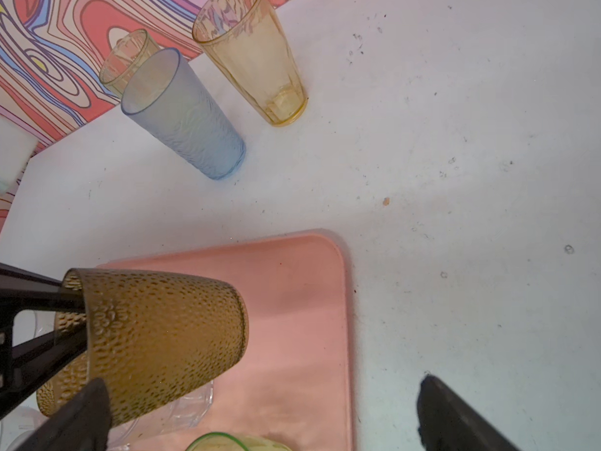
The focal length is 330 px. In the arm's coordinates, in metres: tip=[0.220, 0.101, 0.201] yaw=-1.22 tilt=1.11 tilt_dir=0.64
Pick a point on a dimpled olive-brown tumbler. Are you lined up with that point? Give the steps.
Dimpled olive-brown tumbler: pixel (167, 324)
Going straight down, the gripper lands at: (389, 413)
Error right in the picture ≈ -0.074 m
Error up in the picture ≈ 0.036 m
Picture right, in the arm's axes = (cos(yaw), sin(yaw)) = (cos(-1.22), sin(-1.22)) = (0.344, -0.939)
Picture up, in the arm's axes = (-sin(yaw), cos(yaw)) = (0.939, 0.344)
Move = error right × picture right + error up × picture up = -0.074 × (0.344, -0.939) + 0.036 × (0.939, 0.344) = (0.008, 0.082) m
Target = tip + move = (0.220, 0.101) + (0.008, 0.082) = (0.228, 0.183) m
Distance to move = √(0.008² + 0.082²) = 0.082 m
Lined up (within 0.02 m)? 0.082 ≥ 0.02, so no
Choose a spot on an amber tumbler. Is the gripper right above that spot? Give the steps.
Amber tumbler: pixel (235, 28)
Going straight down, the gripper lands at: (389, 413)
Error right in the picture ≈ -0.045 m
Error up in the picture ≈ 0.278 m
Picture right, in the arm's axes = (cos(yaw), sin(yaw)) = (cos(-1.22), sin(-1.22)) = (0.344, -0.939)
Picture up, in the arm's axes = (-sin(yaw), cos(yaw)) = (0.939, 0.344)
Move = error right × picture right + error up × picture up = -0.045 × (0.344, -0.939) + 0.278 × (0.939, 0.344) = (0.246, 0.138) m
Target = tip + move = (0.220, 0.101) + (0.246, 0.138) = (0.466, 0.239) m
Distance to move = √(0.246² + 0.138²) = 0.282 m
Lined up (within 0.02 m)? 0.282 ≥ 0.02, so no
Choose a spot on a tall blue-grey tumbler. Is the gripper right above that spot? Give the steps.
Tall blue-grey tumbler: pixel (167, 101)
Going straight down, the gripper lands at: (389, 413)
Error right in the picture ≈ -0.128 m
Error up in the picture ≈ 0.244 m
Picture right, in the arm's axes = (cos(yaw), sin(yaw)) = (cos(-1.22), sin(-1.22)) = (0.344, -0.939)
Picture up, in the arm's axes = (-sin(yaw), cos(yaw)) = (0.939, 0.344)
Move = error right × picture right + error up × picture up = -0.128 × (0.344, -0.939) + 0.244 × (0.939, 0.344) = (0.185, 0.204) m
Target = tip + move = (0.220, 0.101) + (0.185, 0.204) = (0.405, 0.305) m
Distance to move = √(0.185² + 0.204²) = 0.275 m
Lined up (within 0.02 m)? 0.275 ≥ 0.02, so no
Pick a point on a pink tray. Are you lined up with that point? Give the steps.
Pink tray: pixel (284, 393)
Going straight down, the gripper lands at: (389, 413)
Error right in the picture ≈ -0.081 m
Error up in the picture ≈ 0.016 m
Picture right, in the arm's axes = (cos(yaw), sin(yaw)) = (cos(-1.22), sin(-1.22)) = (0.344, -0.939)
Picture up, in the arm's axes = (-sin(yaw), cos(yaw)) = (0.939, 0.344)
Move = error right × picture right + error up × picture up = -0.081 × (0.344, -0.939) + 0.016 × (0.939, 0.344) = (-0.013, 0.082) m
Target = tip + move = (0.220, 0.101) + (-0.013, 0.082) = (0.207, 0.183) m
Distance to move = √((-0.013)² + 0.082²) = 0.083 m
Lined up (within 0.02 m)? 0.083 ≥ 0.02, so no
